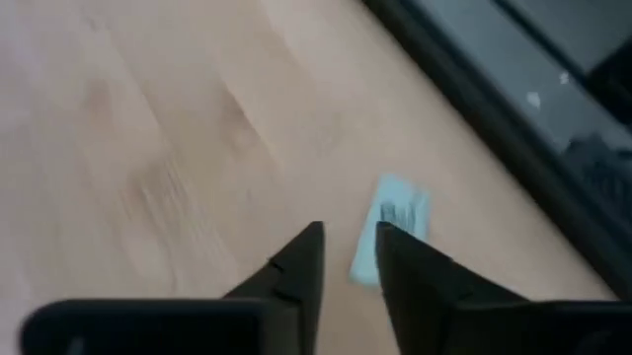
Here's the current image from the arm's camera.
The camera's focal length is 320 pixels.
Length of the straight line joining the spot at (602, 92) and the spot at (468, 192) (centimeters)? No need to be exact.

about 12 cm

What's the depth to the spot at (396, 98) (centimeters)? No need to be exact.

about 20 cm

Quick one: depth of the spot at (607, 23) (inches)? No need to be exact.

about 9 in

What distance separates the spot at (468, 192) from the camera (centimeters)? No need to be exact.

about 18 cm

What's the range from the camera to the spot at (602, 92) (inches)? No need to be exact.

about 8 in

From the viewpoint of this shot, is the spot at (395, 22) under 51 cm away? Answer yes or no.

yes

